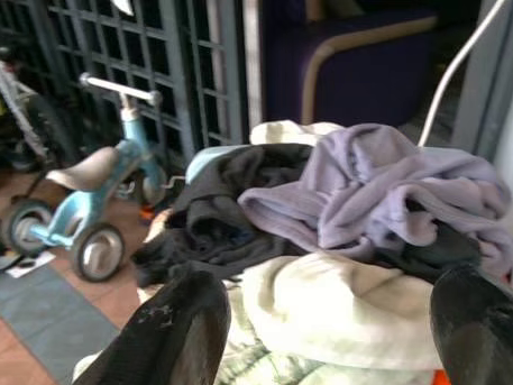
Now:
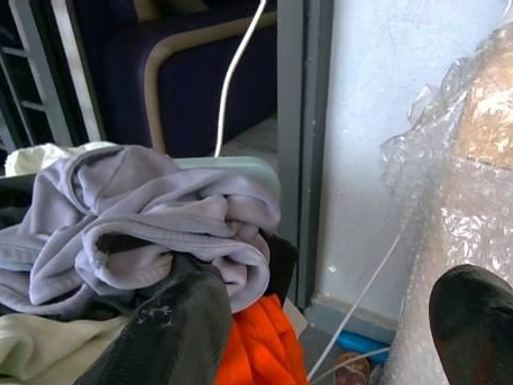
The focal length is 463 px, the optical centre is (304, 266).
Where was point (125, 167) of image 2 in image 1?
[386, 143]
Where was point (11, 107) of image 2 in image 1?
[194, 93]
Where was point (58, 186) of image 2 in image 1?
[334, 153]
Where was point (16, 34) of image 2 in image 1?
[206, 28]
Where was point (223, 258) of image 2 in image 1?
[476, 233]
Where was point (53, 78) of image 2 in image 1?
[235, 68]
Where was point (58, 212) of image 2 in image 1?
[331, 175]
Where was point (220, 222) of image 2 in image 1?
[477, 201]
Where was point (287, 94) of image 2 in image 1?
[471, 96]
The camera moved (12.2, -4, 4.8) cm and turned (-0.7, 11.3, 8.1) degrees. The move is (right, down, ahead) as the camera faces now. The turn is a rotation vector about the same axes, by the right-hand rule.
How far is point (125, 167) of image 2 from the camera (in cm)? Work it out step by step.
Match in image 1: (386, 143)
Lens distortion: small
With the camera's turn undone = (386, 143) rotated by (0.7, -11.3, -8.1) degrees = (276, 135)
Parallax in x = 276 − 125 = 151 px
Pixels from centre = 276 − 304 = -28 px
Depth = (focal length × move right − pixels from centre × move ahead) ÷ parallax = (463 × 12.2 − (-28) × 4.8) ÷ 151 = (5648.6 − (-134.4)) ÷ 151 = 5783 ÷ 151 = 38.3 cm
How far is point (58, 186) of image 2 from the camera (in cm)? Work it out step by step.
Match in image 1: (334, 153)
Lens distortion: small
With the camera's turn undone = (334, 153) rotated by (0.7, -11.3, -8.1) degrees = (226, 149)
Parallax in x = 226 − 58 = 168 px
Pixels from centre = 226 − 304 = -78 px
Depth = (focal length × move right − pixels from centre × move ahead) ÷ parallax = (463 × 12.2 − (-78) × 4.8) ÷ 168 = (5648.6 − (-374.4)) ÷ 168 = 6023 ÷ 168 = 35.9 cm
